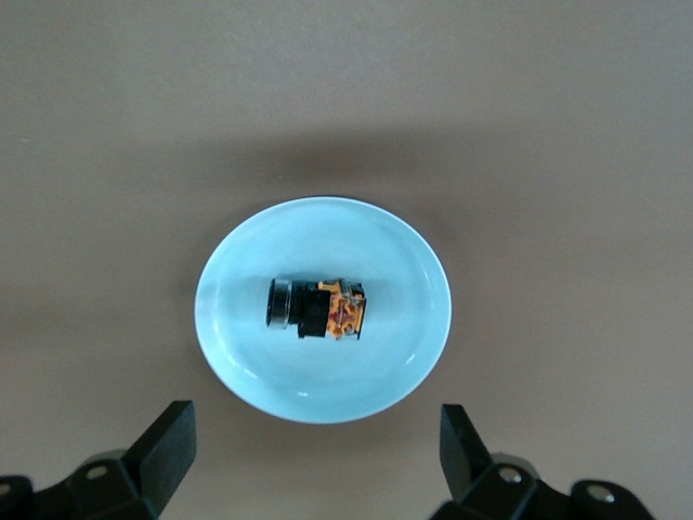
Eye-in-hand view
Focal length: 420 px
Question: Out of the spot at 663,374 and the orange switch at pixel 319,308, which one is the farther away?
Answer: That's the spot at 663,374.

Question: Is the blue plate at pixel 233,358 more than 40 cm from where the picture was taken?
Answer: no

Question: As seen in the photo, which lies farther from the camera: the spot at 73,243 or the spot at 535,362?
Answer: The farther one is the spot at 535,362.

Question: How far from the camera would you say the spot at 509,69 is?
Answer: I'd say 26.7 cm.

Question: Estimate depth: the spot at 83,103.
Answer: Estimated at 25.8 cm.

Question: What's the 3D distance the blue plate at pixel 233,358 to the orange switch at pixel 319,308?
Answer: I get 8.9 cm.

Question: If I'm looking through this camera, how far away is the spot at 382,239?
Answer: 30.2 cm.

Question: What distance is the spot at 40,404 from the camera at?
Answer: Depth: 33.4 cm.

